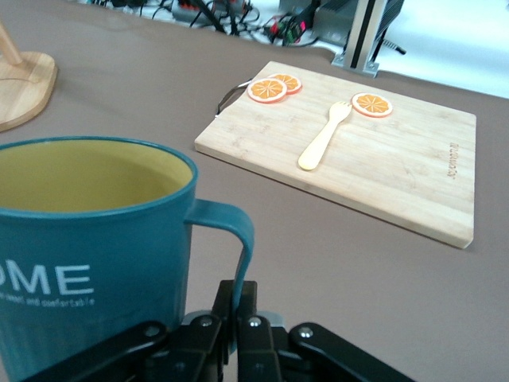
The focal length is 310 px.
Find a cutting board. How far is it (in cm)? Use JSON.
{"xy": [374, 150], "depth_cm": 38.8}
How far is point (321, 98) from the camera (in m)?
0.459
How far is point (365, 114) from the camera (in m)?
0.434
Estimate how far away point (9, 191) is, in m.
0.124
